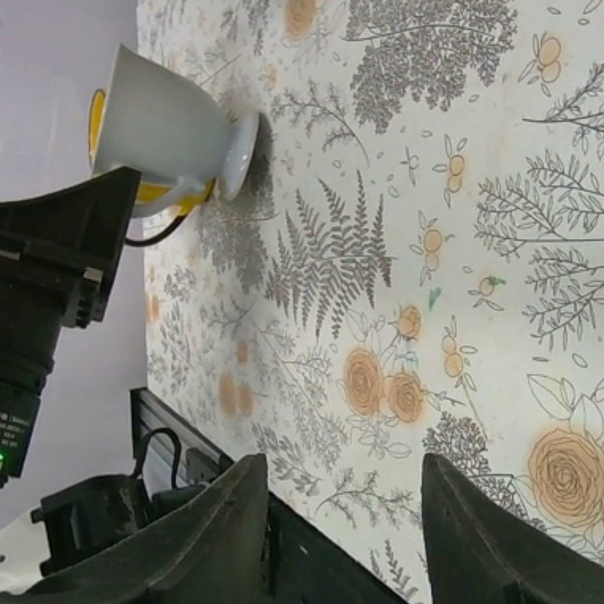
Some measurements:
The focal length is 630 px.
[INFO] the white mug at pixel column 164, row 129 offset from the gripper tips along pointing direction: 306 mm
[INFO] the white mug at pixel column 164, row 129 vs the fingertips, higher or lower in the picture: higher
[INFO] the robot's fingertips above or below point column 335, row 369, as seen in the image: below
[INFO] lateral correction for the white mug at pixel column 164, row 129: left
